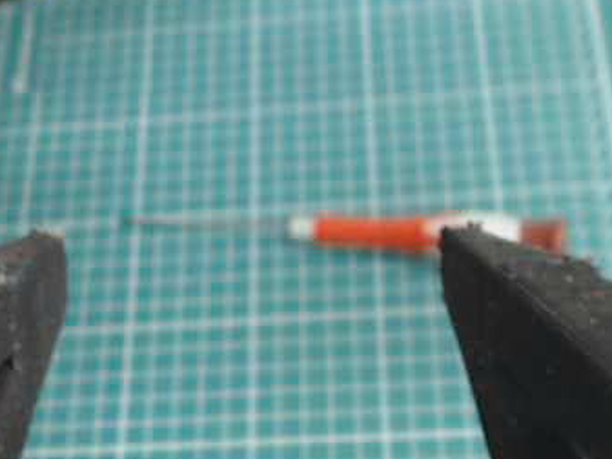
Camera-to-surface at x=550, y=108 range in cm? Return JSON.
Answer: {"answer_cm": 48.9}
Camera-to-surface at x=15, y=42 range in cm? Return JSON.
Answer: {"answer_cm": 53.6}
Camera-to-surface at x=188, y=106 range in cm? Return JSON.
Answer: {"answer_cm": 50.8}
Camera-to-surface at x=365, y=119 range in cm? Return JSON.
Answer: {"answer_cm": 49.6}
